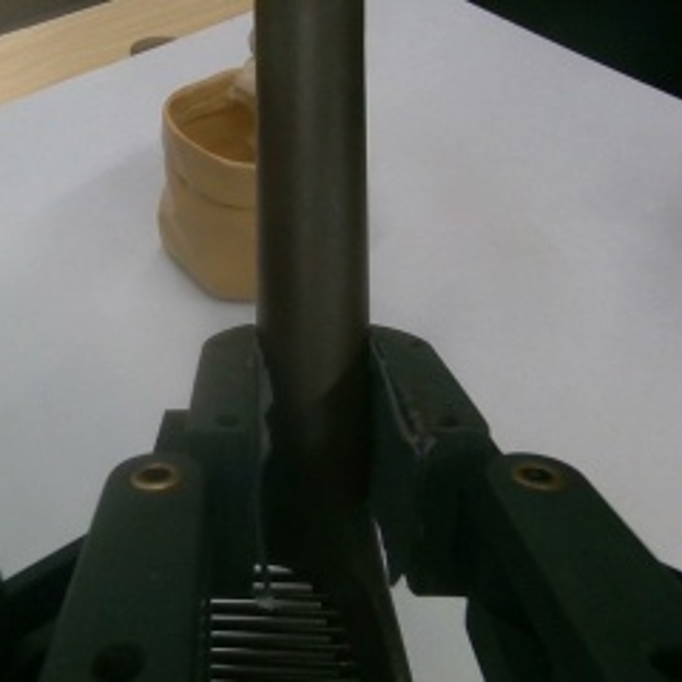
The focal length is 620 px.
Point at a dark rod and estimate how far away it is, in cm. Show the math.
Pixel: (314, 299)
Opposite edges: (260, 244), (365, 244)
Size in the image = 365 - 260 = 105 px
Actual size ≈ 1.4 cm
Depth = focal length × actual size / size in the image = 620 × 1.4 / 105 = 8.3 cm
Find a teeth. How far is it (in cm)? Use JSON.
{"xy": [279, 643], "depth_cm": 8.1}
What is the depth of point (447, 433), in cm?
7.4
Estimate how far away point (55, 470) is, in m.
0.22
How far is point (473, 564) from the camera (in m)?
0.07
